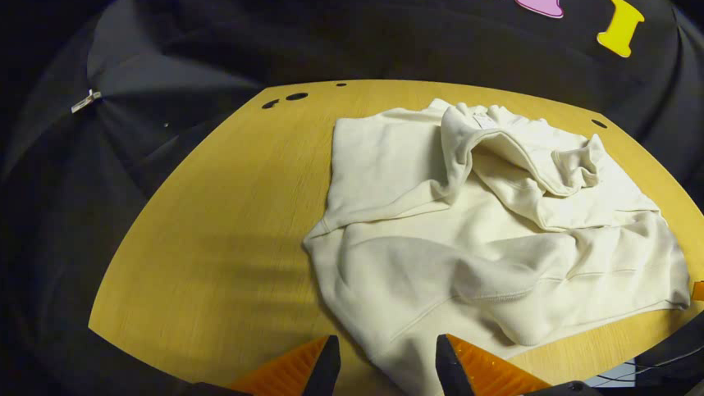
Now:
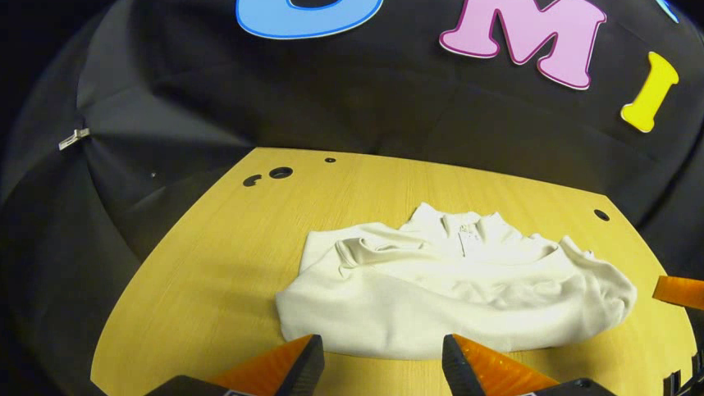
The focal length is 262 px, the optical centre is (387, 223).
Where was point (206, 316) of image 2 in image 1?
[244, 196]
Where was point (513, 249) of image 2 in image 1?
[523, 133]
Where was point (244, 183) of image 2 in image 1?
[262, 107]
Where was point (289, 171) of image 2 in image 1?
[304, 95]
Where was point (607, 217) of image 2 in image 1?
[604, 125]
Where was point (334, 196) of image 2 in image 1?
[353, 106]
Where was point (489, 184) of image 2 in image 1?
[490, 97]
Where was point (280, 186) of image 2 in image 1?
[296, 106]
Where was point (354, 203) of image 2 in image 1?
[373, 109]
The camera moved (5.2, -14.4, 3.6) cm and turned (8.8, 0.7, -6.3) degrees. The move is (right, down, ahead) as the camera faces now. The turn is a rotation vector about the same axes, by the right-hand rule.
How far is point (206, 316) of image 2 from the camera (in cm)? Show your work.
Same point in image 1: (244, 196)
Lens distortion: too large to triangulate
Estimated depth ~ 25.4 cm
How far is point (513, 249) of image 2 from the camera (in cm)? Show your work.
Same point in image 1: (523, 133)
Lens distortion: too large to triangulate
Estimated depth ~ 40.1 cm
